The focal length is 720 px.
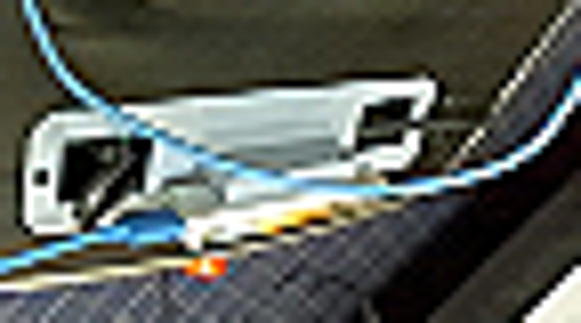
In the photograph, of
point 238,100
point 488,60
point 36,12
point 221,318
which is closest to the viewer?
point 36,12

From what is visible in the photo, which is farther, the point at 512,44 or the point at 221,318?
the point at 221,318

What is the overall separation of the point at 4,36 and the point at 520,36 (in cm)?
28.4

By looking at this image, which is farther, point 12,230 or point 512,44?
point 512,44

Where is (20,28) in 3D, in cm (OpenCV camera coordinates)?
(-8.9, -4.4, 22.7)

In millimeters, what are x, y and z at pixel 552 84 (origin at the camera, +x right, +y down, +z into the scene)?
(409, -124, 1202)

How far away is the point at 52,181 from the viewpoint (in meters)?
0.261

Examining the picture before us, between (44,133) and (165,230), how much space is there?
0.199 ft

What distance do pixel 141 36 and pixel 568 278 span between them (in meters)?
0.897

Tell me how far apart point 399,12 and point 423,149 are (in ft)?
0.383

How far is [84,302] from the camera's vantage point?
32.14 inches

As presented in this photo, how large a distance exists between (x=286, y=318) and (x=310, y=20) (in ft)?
2.796

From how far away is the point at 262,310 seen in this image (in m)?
1.054

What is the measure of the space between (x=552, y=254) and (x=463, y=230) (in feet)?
0.846

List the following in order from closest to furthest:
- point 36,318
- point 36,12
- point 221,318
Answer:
point 36,12, point 36,318, point 221,318

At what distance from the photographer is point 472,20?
0.370 metres

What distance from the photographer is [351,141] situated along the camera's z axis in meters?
0.359

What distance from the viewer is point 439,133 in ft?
1.326

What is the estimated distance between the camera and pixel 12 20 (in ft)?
0.736

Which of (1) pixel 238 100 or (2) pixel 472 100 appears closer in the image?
(1) pixel 238 100

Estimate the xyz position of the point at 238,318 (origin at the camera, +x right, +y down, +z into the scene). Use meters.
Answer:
(-0.076, 0.219, 1.028)

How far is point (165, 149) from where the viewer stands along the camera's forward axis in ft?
0.948

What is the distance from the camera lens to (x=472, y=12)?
0.367 m
